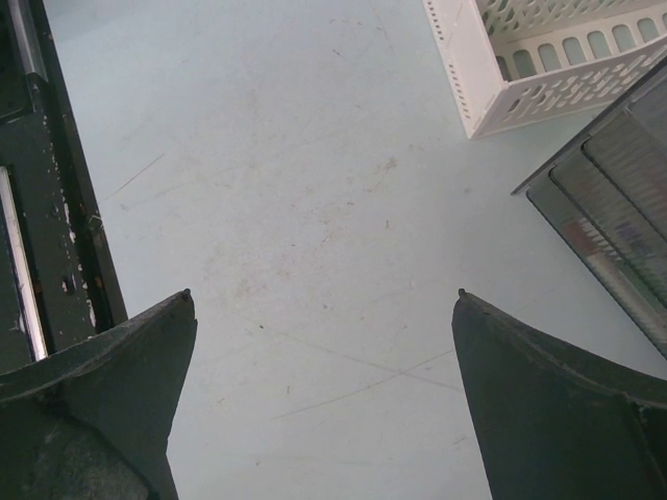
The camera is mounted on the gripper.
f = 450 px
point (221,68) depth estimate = 16.9 inches.
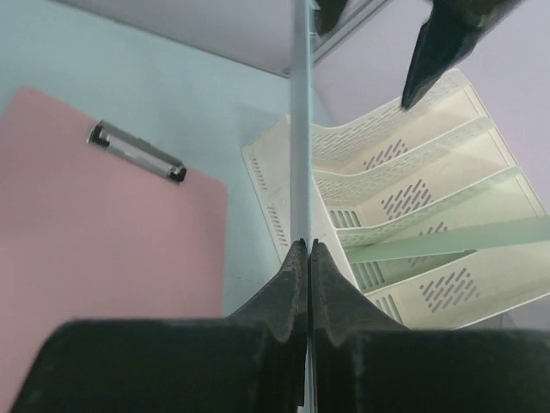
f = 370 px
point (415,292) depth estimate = 23.8 inches.
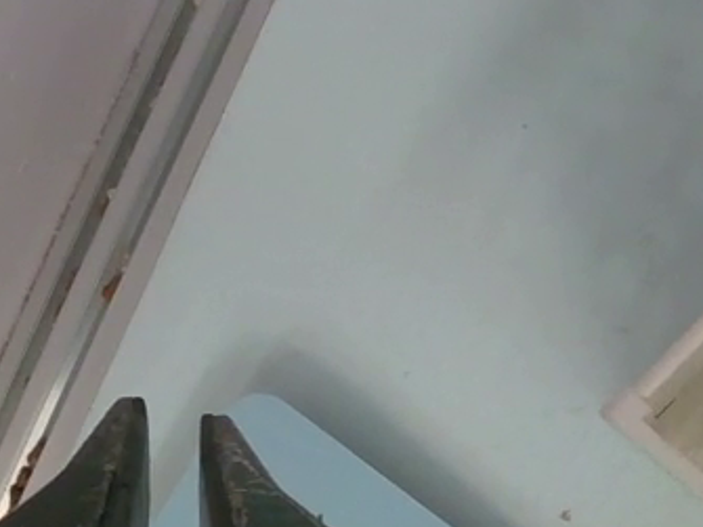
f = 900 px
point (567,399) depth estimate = 9.6 inches.
